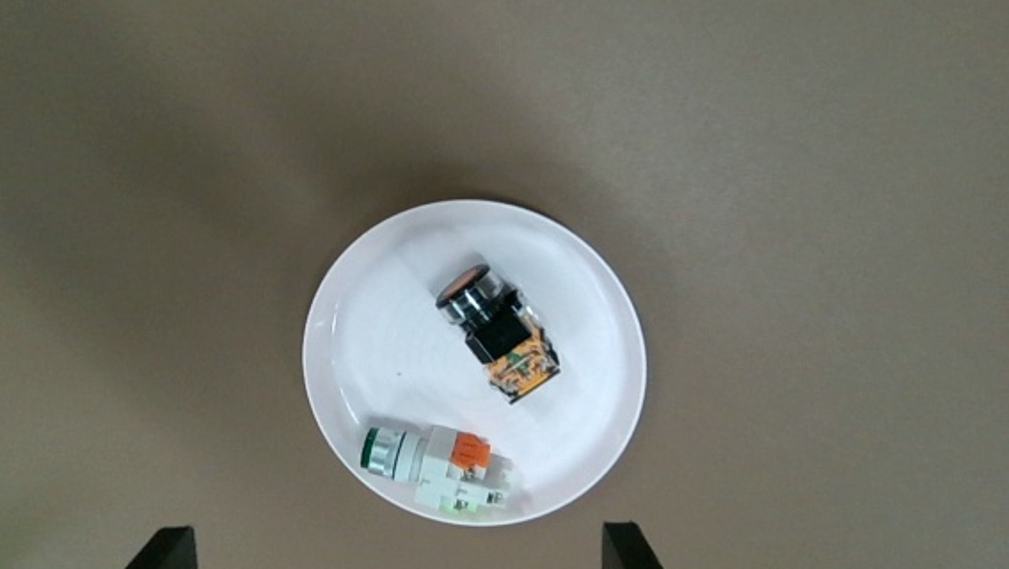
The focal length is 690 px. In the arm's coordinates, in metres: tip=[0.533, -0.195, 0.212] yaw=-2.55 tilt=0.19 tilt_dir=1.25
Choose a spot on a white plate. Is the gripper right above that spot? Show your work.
White plate: pixel (388, 361)
Going straight down, the gripper lands at: (475, 318)
Offset right in the picture ≈ -0.053 m
Offset up in the picture ≈ -0.036 m
Picture right, in the arm's axes = (cos(yaw), sin(yaw)) = (cos(-2.55), sin(-2.55)) = (-0.830, -0.558)
Picture up, in the arm's axes = (-sin(yaw), cos(yaw)) = (0.558, -0.830)
Move = offset right × picture right + offset up × picture up = -0.053 × (-0.830, -0.558) + (-0.036) × (0.558, -0.830) = (0.024, 0.059) m
Target = tip + move = (0.533, -0.195) + (0.024, 0.059) = (0.557, -0.136) m
Length of the move = √(0.024² + 0.059²) = 0.064 m
Lined up (within 0.02 m)? 0.064 ≥ 0.02, so no
